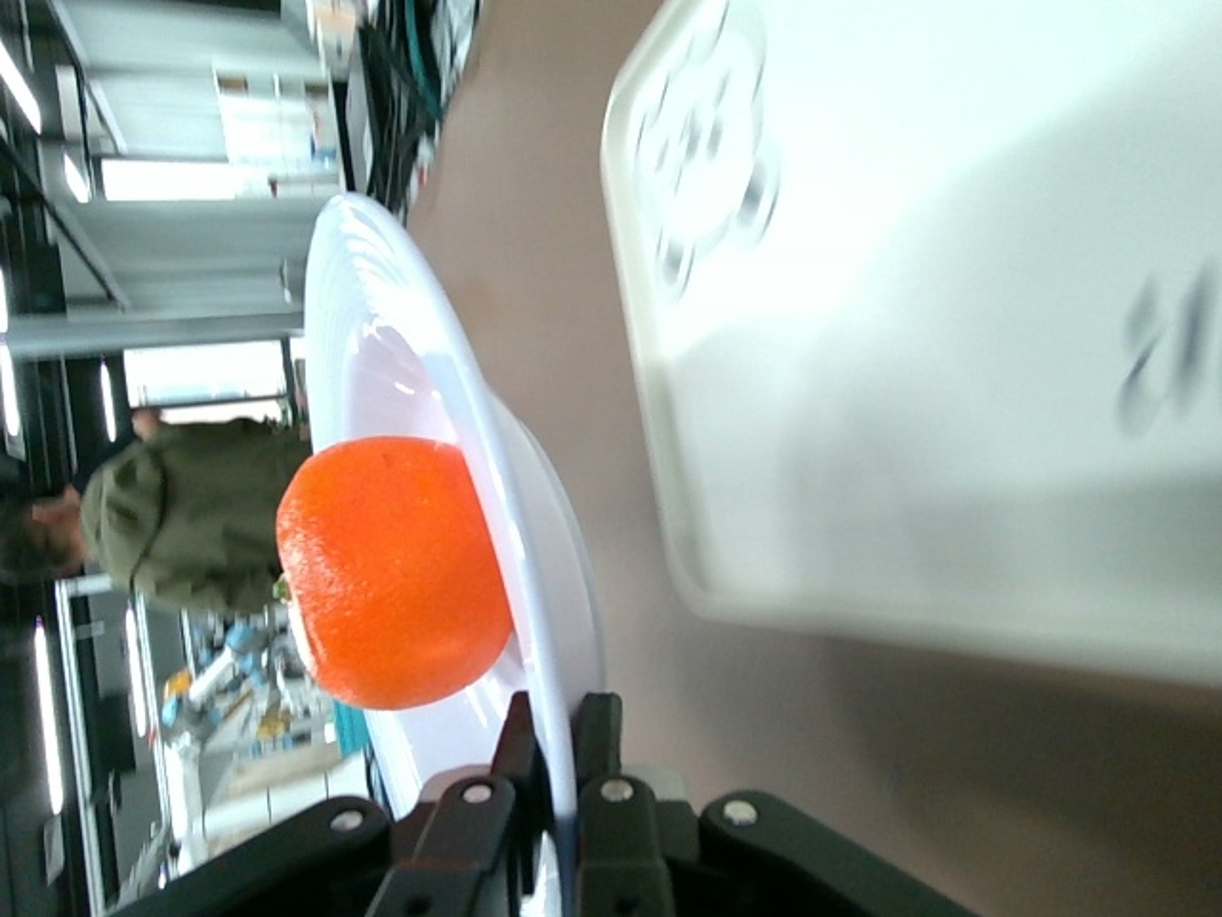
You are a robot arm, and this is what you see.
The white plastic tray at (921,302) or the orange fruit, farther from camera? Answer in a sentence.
The white plastic tray is further away.

